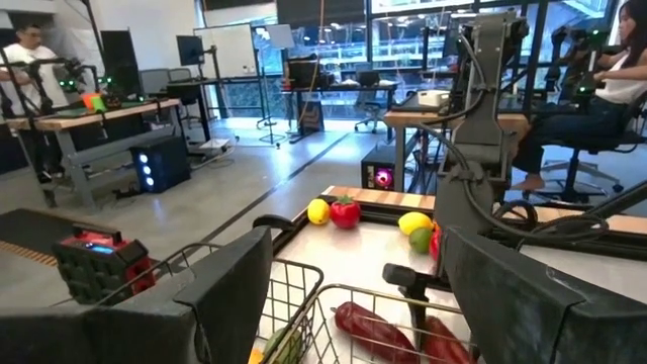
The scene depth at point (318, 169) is 12.2 ft.
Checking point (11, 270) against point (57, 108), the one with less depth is point (11, 270).
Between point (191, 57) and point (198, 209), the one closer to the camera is point (198, 209).
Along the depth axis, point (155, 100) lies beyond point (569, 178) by 2.8 ft.
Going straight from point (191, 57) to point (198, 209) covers 6.5 ft.
